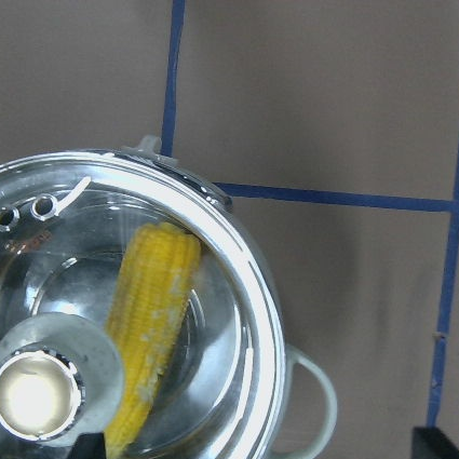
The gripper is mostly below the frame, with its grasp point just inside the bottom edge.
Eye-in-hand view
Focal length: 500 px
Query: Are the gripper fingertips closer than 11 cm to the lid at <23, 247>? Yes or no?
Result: no
